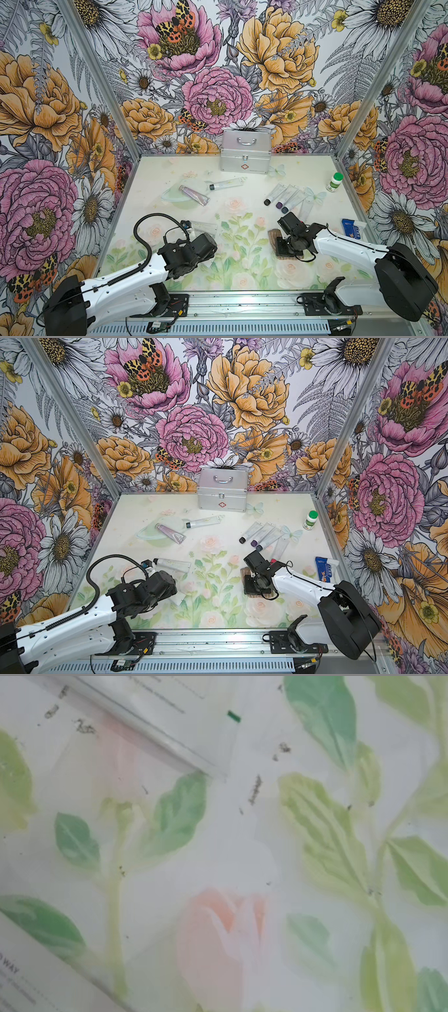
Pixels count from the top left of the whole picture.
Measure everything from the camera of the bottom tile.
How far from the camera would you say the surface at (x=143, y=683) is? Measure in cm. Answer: It's 15.0 cm away.
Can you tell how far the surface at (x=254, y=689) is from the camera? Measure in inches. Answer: Its depth is about 7.3 in.
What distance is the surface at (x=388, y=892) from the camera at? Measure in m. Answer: Around 0.213 m.
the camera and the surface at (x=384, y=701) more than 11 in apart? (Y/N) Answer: N.
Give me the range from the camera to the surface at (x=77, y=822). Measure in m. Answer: Maybe 0.148 m.
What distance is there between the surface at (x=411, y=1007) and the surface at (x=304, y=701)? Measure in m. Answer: It comes to 0.120 m.
